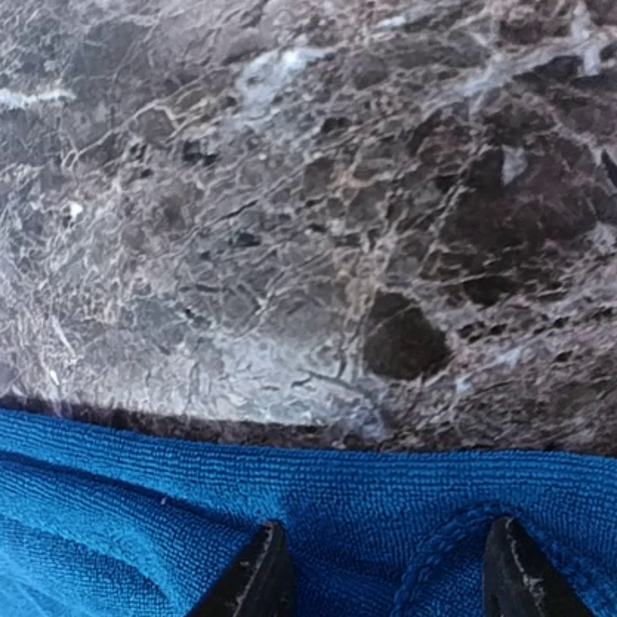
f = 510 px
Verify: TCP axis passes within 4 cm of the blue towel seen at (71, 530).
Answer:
no
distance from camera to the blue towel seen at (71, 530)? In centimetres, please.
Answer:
10 cm
